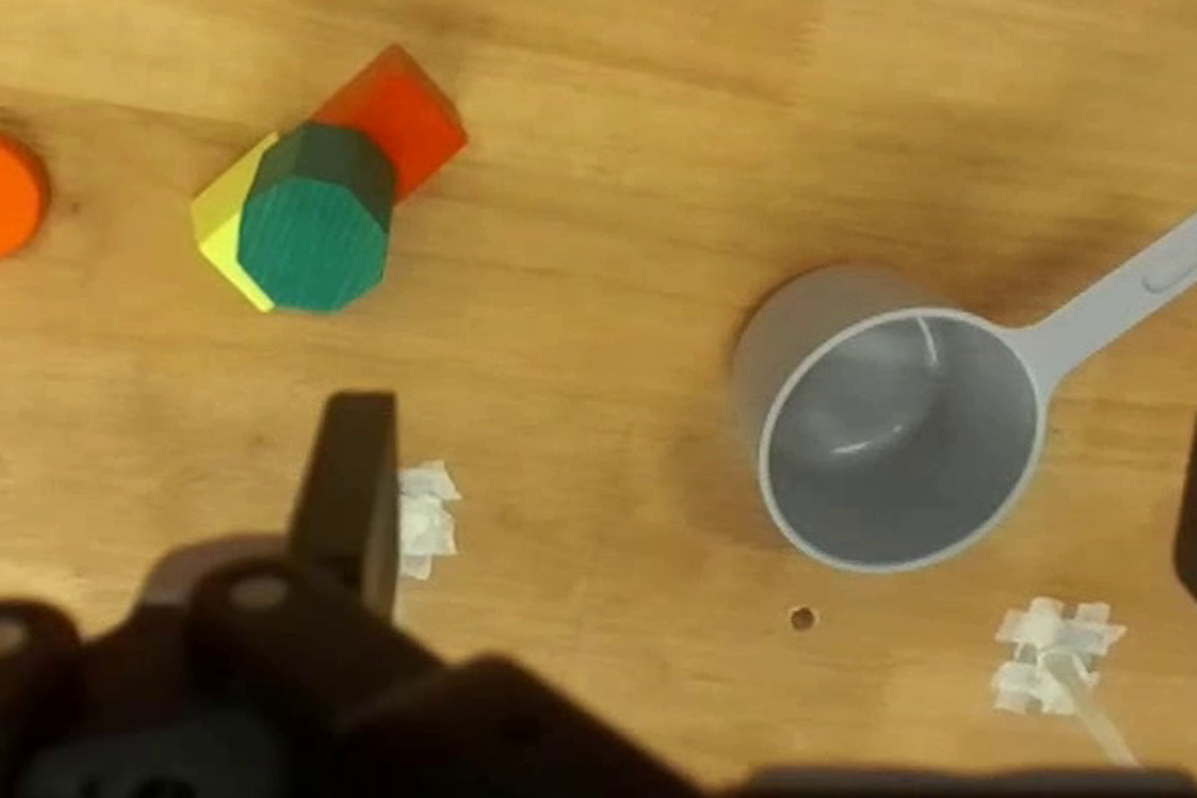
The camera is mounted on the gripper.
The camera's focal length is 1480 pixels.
If I exchange the positions of the handle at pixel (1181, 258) and the red-orange cube at pixel (393, 107), which way does the handle travel in this photo, left or right?
[1] right
[2] left
=> 2
Turning the picture a quarter turn clockwise, is the green faceted block at pixel (313, 228) then above or below the handle?
[1] below
[2] above
=> 2
Which image half, left or right, should the arm drop a lid in so it shares a side with the green faceted block at pixel (313, 228)?
[1] left
[2] right
=> 1
